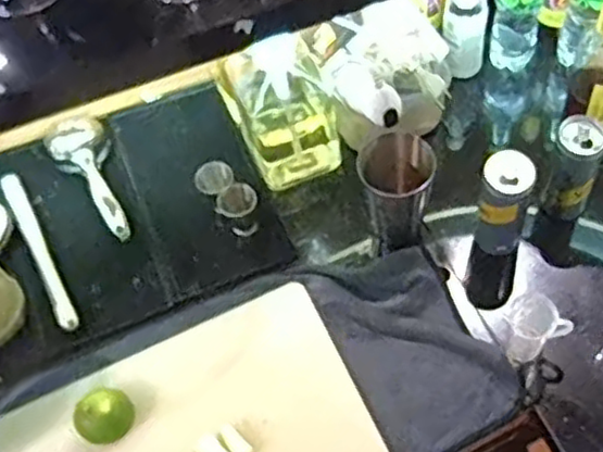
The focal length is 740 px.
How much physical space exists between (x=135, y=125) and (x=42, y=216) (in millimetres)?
155

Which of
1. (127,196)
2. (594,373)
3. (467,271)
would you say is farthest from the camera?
(127,196)

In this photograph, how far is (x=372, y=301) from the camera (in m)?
0.840

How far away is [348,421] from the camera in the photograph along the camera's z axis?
770 mm

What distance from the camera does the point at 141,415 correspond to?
2.651 ft

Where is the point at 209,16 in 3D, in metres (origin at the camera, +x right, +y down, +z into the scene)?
(-0.076, -0.180, 0.667)

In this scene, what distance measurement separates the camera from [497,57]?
3.199 feet

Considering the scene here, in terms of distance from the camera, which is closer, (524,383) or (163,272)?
(524,383)

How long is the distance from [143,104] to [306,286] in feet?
1.108

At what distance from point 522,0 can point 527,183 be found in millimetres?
269

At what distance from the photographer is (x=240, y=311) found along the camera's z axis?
0.858 metres

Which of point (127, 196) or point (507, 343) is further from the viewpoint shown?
point (127, 196)

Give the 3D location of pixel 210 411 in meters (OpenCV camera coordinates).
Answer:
(-0.090, 0.191, 0.802)

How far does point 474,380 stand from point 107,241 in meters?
0.442

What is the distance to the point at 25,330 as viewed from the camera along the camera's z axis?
88.4 cm

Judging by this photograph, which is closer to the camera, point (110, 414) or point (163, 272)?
point (110, 414)

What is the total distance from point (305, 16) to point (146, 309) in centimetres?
38.4

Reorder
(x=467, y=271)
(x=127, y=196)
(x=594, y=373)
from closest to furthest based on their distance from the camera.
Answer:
(x=594, y=373)
(x=467, y=271)
(x=127, y=196)

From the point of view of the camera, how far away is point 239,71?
83.3 cm

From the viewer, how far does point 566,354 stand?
777 mm

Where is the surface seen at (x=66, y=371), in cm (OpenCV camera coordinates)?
(-23.7, 15.1, 84.2)

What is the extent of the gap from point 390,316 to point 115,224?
1.073 ft

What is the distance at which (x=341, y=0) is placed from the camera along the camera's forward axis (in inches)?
26.57
